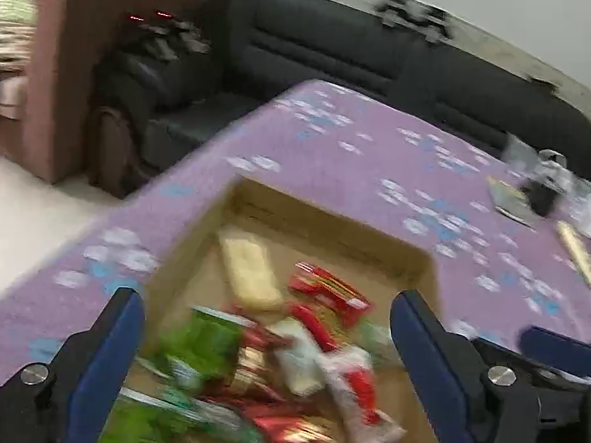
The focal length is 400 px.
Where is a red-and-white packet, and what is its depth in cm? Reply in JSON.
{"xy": [358, 391], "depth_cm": 22.6}
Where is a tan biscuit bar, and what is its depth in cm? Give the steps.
Location: (251, 275)
Edge pixels: (227, 277), (272, 263)
Apparent size = sqrt((272 - 227)**2 + (277 - 263)**2) = 47 px
Actual size ~ 3.9 cm
Distance = focal length * actual size / apparent size = 400 * 3.9 / 47 = 33.2 cm
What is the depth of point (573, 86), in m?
1.418
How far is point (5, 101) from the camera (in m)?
1.256
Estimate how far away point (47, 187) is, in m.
1.408
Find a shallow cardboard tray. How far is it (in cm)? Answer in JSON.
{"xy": [403, 259], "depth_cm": 35.9}
